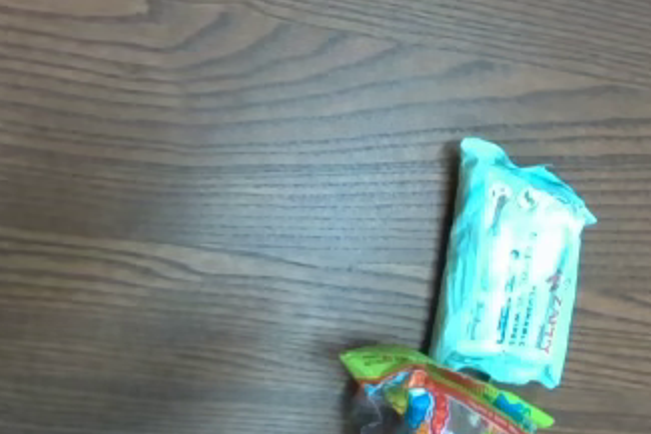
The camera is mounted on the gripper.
Teleop here, how wide is the packet at <503, 315> so I can set the jaws?
=> About 6.9 cm.
Figure out the length of the packet at <503, 315>.
=> About 11.3 cm.
